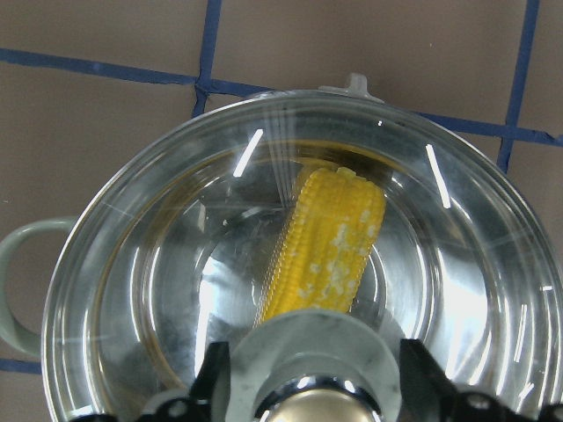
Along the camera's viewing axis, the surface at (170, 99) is 12 inches out.
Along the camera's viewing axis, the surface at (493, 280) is 8 inches out.
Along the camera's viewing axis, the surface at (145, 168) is 7 inches out.
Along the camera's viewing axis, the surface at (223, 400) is 4 inches out.
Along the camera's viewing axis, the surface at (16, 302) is 12 inches out.
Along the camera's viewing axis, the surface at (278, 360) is 6 inches out.
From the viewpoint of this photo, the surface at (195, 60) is 12 inches away.
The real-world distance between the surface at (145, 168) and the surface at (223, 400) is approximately 4 inches.
